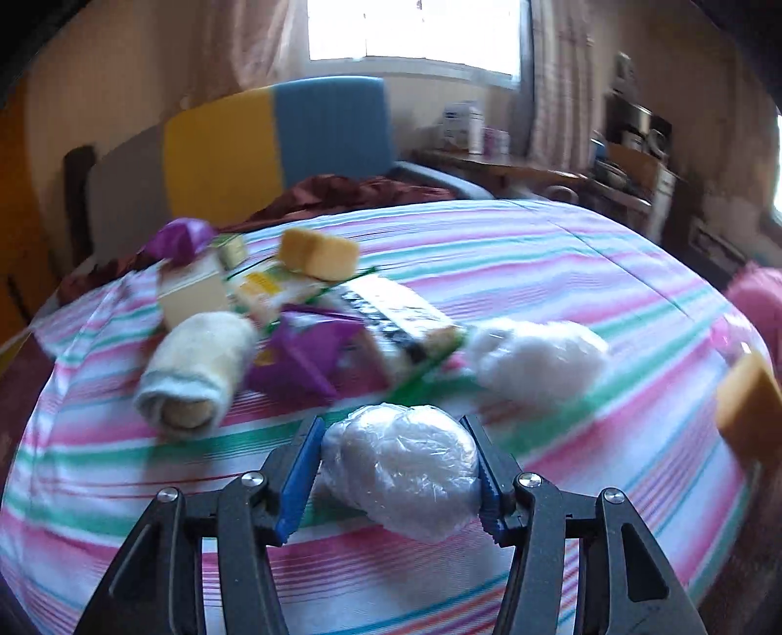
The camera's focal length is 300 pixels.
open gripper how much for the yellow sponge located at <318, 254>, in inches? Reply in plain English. Edge to edge, the yellow sponge located at <318, 254> spans 1.4in.
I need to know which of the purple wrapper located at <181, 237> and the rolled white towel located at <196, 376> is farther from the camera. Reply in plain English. Looking at the purple wrapper located at <181, 237> and the rolled white towel located at <196, 376>, the one further back is the purple wrapper.
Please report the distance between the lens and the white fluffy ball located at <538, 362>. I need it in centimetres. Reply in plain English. The estimated depth of the white fluffy ball located at <538, 362> from the camera is 12.3cm.
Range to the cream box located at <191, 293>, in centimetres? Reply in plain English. Looking through the camera, the cream box located at <191, 293> is about 17.0cm away.
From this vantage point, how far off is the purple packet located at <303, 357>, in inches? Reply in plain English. The camera sees the purple packet located at <303, 357> at a depth of 5.6in.
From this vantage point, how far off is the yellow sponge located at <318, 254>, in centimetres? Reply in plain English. Measured from the camera, the yellow sponge located at <318, 254> is 22.0cm away.
